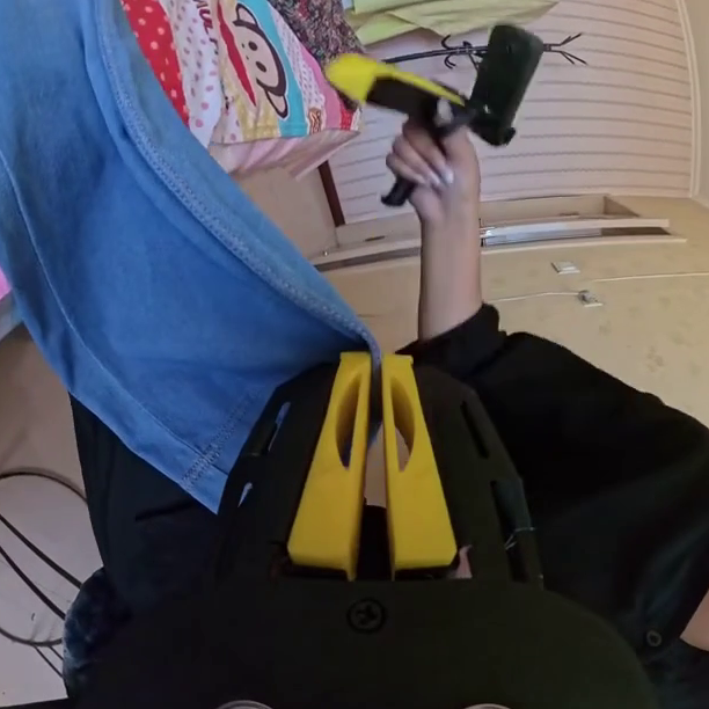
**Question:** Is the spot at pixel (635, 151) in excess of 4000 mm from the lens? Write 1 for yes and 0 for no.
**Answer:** 0

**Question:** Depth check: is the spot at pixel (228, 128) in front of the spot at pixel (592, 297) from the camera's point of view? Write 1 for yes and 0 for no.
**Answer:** 1

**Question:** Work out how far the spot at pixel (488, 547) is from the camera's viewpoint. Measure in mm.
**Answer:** 59

